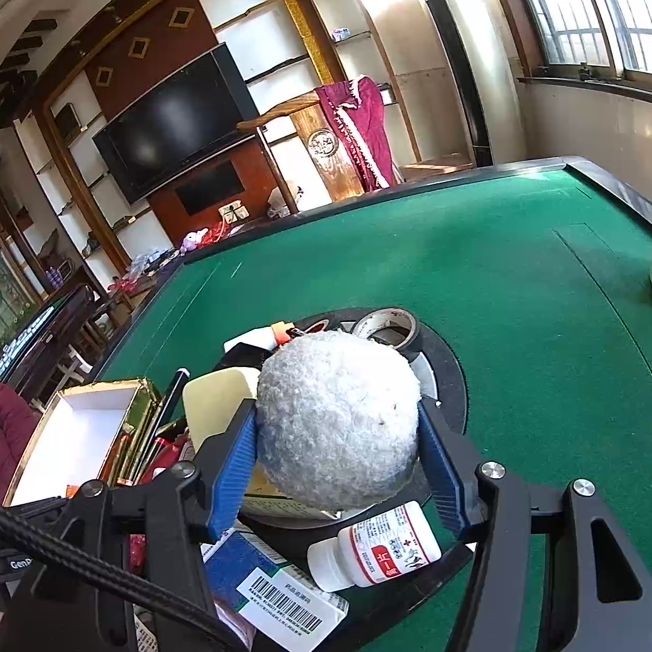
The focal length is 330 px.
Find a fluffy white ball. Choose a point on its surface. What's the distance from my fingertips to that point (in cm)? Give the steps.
Where the fingertips would meet: pixel (338, 417), depth ≈ 12.9 cm
Fluffy white ball: pixel (339, 398), depth ≈ 9.4 cm
Ahead = object depth - fingertip depth = 9.4 - 12.9 = -3.5 cm
Right of the fingertips ≈ 0.0 cm
Down from the fingertips ≈ -1.6 cm
Total distance = sqrt(ahead^2 + right^2 + down^2) = sqrt((-3.5)^2 + 0.0^2 + (-1.6)^2) = 3.8 cm
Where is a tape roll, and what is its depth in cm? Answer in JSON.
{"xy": [394, 327], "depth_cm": 27.3}
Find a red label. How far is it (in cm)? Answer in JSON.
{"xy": [380, 551], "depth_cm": 11.5}
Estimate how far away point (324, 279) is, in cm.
38.7
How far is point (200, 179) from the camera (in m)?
1.950
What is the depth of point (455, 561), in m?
0.129
